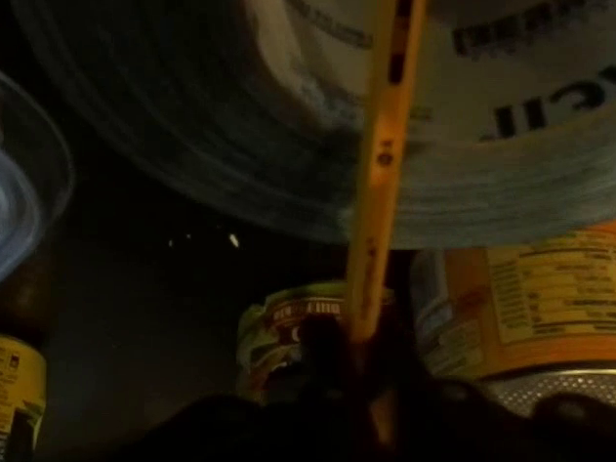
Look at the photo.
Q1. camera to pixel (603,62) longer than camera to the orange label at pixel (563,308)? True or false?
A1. false

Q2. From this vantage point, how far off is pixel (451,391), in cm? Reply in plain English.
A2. From where the picture was taken, pixel (451,391) is about 12.9 centimetres away.

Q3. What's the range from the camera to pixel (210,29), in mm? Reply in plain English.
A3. Pixel (210,29) appears at a camera distance of 122 millimetres.

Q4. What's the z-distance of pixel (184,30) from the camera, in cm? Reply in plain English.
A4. Pixel (184,30) appears at a camera distance of 12.2 centimetres.

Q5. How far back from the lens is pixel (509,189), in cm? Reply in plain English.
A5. Pixel (509,189) sits 15.9 centimetres from the camera.

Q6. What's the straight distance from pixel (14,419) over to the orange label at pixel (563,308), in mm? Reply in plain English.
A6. The orange label at pixel (563,308) lies at a distance from pixel (14,419) of about 224 millimetres.

